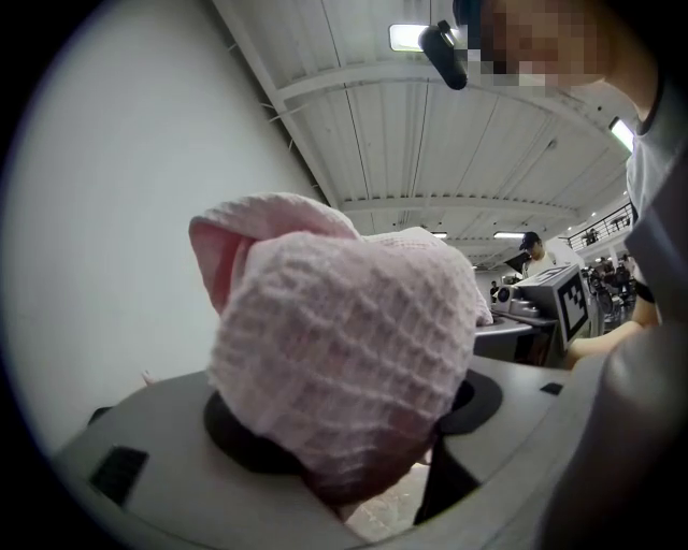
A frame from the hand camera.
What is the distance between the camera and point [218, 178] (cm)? 80.2 cm
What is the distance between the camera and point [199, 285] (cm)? 71.5 cm
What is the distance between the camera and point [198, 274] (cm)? 70.9 cm
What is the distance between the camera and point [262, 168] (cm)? 121.2 cm
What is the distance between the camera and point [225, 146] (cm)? 78.6 cm
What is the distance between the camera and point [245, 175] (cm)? 103.2 cm
